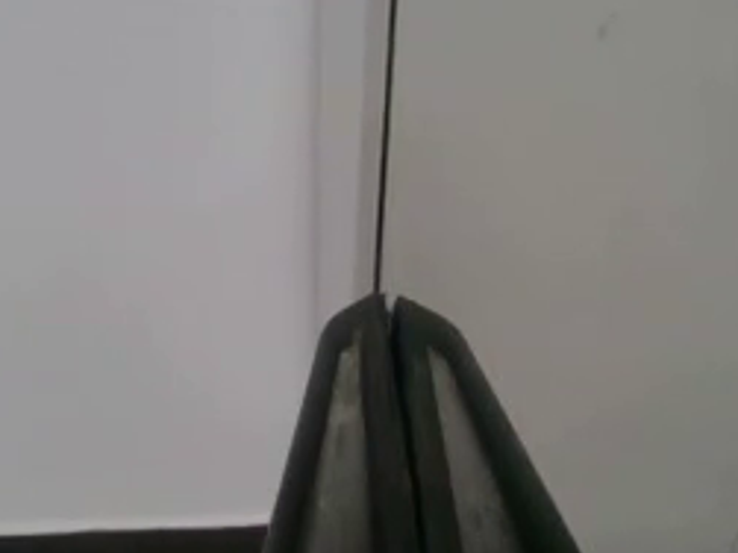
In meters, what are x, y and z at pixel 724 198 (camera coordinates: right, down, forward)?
(0.139, -0.030, 0.392)

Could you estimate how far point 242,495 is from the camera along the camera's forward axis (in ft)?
2.59

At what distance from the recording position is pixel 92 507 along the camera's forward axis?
0.78 meters

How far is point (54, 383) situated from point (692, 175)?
1.617 feet

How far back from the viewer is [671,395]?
452 mm

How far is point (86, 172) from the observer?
1.992 ft

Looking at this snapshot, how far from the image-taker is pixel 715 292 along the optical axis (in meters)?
0.42

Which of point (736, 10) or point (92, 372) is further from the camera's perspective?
point (92, 372)

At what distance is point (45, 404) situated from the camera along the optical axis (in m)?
0.71

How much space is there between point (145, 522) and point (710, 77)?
0.60m

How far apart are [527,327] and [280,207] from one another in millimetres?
264

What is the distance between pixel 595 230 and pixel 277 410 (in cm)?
40.0

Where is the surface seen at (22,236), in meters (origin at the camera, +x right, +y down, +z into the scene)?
(-0.231, -0.026, 0.626)

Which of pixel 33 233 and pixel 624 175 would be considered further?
pixel 33 233

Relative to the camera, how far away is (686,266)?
40.8cm

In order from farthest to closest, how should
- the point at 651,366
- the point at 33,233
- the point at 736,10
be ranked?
the point at 33,233, the point at 651,366, the point at 736,10

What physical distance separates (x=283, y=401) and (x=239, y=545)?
167 millimetres

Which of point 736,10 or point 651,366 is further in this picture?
point 651,366

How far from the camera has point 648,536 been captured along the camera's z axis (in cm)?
51.7

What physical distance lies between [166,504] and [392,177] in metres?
0.52

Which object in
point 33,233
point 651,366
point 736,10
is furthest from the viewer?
point 33,233

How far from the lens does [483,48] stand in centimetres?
33.8

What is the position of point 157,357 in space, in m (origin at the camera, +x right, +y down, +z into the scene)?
(-0.158, 0.059, 0.695)
